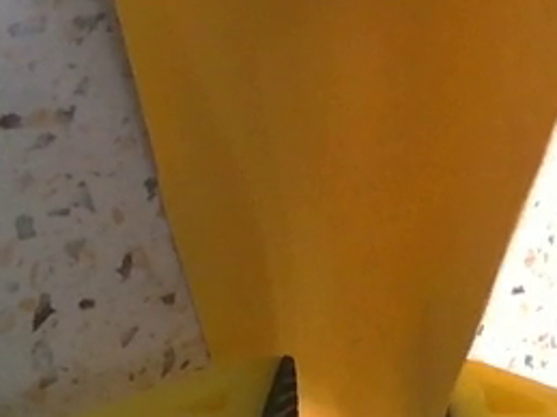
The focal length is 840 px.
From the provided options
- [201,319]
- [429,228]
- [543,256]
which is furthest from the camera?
[543,256]

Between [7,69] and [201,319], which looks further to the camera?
[201,319]

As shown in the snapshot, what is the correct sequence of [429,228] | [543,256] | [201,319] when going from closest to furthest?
[429,228], [201,319], [543,256]

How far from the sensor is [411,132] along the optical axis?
7.2 cm

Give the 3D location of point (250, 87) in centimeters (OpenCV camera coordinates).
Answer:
(-0.3, -1.2, 7.9)

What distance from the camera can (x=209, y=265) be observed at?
0.300ft

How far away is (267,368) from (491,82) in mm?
39

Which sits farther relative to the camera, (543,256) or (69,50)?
(543,256)

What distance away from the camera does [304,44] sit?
0.075 meters

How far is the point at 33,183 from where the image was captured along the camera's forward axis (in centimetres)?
8.0

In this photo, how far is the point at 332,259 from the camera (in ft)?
0.277

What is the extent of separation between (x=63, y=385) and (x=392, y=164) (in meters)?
0.041

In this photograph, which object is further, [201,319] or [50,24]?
[201,319]

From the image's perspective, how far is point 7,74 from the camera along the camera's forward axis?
0.246 feet

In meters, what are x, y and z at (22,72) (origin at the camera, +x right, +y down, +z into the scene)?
(-0.023, -0.012, 0.076)

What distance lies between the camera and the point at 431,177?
0.072 m

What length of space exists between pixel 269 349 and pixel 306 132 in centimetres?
2.8

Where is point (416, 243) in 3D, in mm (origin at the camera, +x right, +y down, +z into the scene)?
(13, 3, 77)

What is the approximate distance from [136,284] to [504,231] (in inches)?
1.59

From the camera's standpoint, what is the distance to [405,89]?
70 mm

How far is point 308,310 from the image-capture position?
90mm
